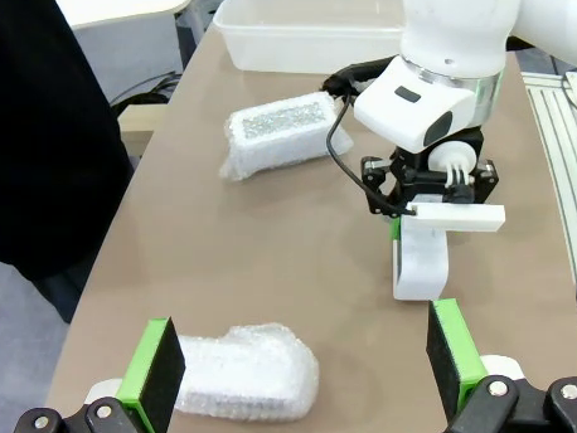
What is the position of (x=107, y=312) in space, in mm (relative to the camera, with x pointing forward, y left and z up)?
(516, 217, -118)

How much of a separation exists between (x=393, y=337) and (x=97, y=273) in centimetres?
36.8

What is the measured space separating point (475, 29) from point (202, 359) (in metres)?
0.351

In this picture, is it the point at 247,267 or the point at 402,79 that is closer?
the point at 402,79

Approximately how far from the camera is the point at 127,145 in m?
1.755

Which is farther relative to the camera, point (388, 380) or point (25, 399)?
point (25, 399)

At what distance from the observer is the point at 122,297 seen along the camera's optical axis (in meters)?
0.527

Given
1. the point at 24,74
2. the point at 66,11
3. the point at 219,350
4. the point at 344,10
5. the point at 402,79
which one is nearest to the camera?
the point at 402,79

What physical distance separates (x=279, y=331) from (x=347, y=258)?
147mm

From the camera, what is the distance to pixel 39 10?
0.500 metres

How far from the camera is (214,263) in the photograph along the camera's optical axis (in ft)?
1.783

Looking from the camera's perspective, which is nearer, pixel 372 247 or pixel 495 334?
pixel 495 334

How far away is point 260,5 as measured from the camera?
80.9 cm

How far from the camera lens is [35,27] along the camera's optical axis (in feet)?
1.634

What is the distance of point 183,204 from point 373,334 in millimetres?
300

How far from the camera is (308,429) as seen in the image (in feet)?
1.382

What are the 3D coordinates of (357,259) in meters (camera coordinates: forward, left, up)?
(0.527, -0.080, -0.051)

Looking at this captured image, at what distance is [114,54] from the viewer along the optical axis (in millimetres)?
2507

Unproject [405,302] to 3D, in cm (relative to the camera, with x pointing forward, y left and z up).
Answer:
(49.0, -12.8, -9.6)

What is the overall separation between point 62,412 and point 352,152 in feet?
1.636

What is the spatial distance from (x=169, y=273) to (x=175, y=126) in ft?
0.865

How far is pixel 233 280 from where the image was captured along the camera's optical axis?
529 mm

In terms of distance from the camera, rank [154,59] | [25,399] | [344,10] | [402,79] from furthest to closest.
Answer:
[154,59]
[25,399]
[344,10]
[402,79]
